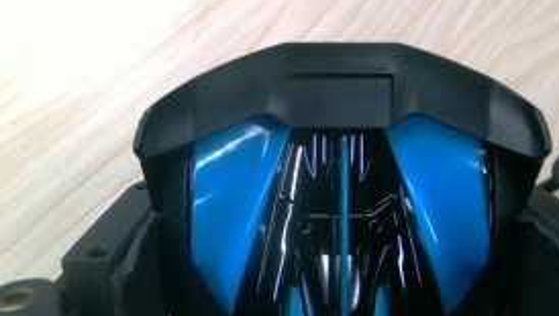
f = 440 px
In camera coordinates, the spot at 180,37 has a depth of 239 millimetres.
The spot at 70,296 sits 66 millimetres from the camera.
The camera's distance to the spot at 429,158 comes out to 72 millimetres.
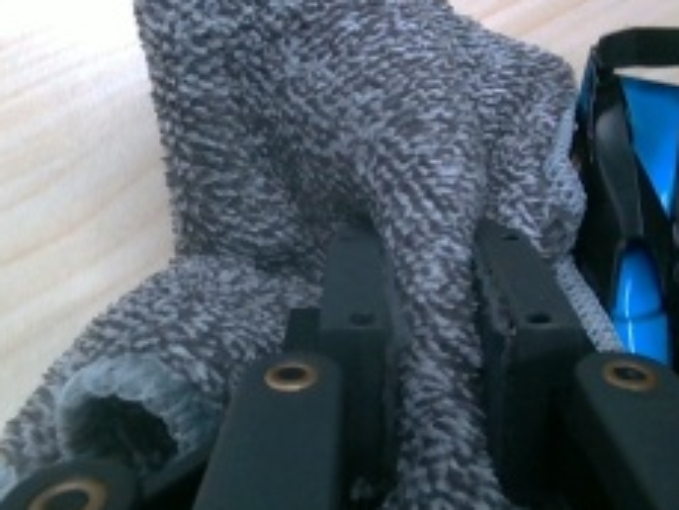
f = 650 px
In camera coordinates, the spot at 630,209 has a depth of 112 millimetres.
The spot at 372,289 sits 78 millimetres from the camera.
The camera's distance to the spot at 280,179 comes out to 98 millimetres.
